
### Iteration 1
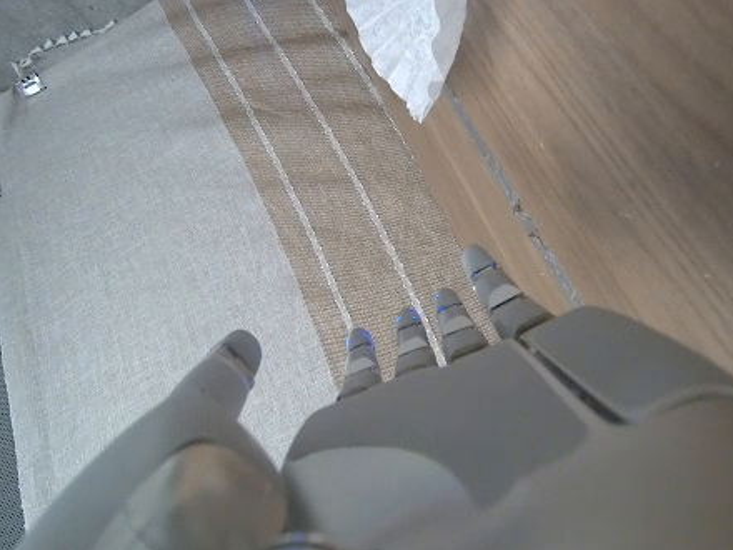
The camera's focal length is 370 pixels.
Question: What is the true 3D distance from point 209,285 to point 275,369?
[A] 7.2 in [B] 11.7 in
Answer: [A] 7.2 in

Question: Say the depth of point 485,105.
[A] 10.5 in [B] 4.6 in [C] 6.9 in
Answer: [A] 10.5 in


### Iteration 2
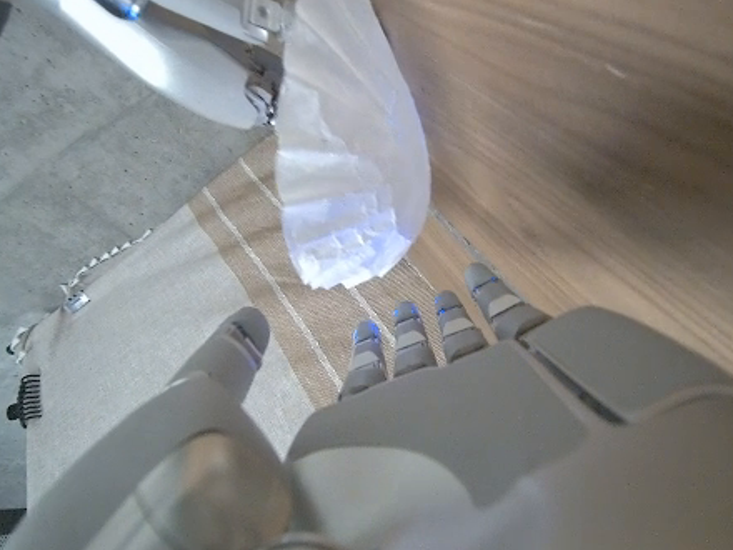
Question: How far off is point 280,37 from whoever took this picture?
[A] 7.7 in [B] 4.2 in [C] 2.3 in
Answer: [A] 7.7 in

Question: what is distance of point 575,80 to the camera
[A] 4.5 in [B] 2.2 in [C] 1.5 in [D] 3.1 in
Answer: [A] 4.5 in

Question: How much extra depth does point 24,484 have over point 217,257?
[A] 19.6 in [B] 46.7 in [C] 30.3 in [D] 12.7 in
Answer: [A] 19.6 in

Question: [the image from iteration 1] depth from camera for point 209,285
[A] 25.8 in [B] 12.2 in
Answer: [A] 25.8 in

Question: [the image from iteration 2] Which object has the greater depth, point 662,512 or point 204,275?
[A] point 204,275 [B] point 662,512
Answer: [A] point 204,275

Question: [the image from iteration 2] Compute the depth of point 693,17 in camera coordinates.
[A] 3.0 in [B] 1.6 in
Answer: [A] 3.0 in

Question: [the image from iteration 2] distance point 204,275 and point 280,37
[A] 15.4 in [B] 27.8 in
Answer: [B] 27.8 in

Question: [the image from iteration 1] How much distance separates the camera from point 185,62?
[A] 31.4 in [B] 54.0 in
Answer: [A] 31.4 in

